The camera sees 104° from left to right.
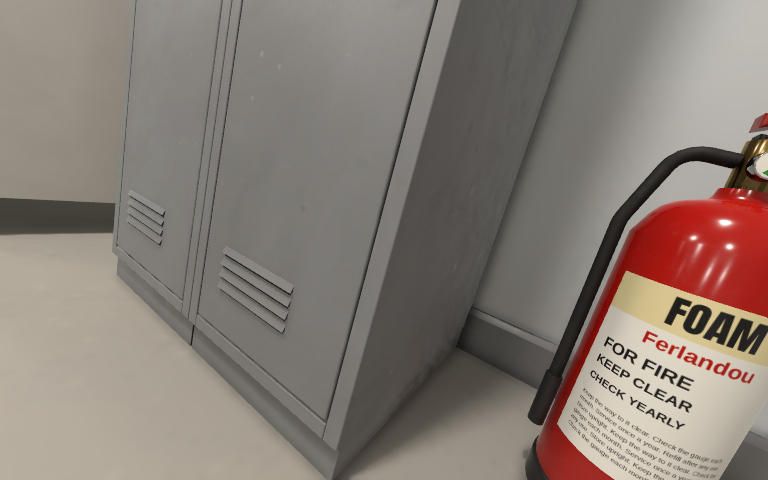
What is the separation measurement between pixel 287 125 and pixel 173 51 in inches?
10.98

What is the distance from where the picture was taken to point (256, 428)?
36.3 cm

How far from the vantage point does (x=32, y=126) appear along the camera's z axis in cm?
62.0

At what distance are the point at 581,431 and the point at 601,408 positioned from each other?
0.124ft

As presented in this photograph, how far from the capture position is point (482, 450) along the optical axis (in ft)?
1.38

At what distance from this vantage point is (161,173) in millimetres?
471

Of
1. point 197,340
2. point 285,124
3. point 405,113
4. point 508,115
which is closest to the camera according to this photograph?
point 405,113

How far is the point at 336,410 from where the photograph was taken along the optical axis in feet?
0.99

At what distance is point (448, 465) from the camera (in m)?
0.38

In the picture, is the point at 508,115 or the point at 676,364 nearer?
the point at 676,364

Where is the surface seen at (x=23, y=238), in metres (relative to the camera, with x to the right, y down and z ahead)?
(-0.784, -0.003, 0.653)

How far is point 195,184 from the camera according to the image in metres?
0.42

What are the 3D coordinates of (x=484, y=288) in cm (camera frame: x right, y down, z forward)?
(22.2, 10.7, 66.4)

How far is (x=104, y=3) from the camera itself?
647 millimetres

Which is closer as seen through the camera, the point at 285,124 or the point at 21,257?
the point at 285,124

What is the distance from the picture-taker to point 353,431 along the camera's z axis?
12.80 inches

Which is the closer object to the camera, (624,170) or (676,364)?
(676,364)

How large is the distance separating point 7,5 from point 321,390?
0.89 meters

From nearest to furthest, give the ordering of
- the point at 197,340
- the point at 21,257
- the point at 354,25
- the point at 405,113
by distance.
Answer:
the point at 405,113 → the point at 354,25 → the point at 197,340 → the point at 21,257

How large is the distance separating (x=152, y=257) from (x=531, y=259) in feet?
2.28

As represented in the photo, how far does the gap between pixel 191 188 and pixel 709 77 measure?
2.642 ft

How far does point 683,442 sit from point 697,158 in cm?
27.6

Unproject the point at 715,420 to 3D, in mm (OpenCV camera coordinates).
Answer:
(294, 160, 266)
